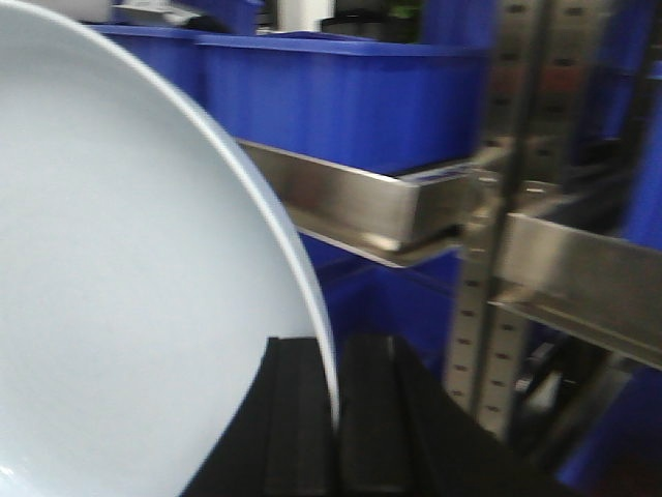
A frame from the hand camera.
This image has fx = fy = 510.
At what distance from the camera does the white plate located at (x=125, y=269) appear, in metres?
0.141

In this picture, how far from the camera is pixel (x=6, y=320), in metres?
0.164

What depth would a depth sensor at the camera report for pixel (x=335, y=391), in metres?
0.094

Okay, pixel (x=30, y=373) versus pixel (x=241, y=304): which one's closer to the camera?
pixel (x=241, y=304)

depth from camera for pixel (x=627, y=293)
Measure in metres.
0.454

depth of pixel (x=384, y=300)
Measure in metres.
1.422

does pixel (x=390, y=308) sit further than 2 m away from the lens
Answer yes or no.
No

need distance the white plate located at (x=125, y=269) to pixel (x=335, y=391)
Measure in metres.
0.076

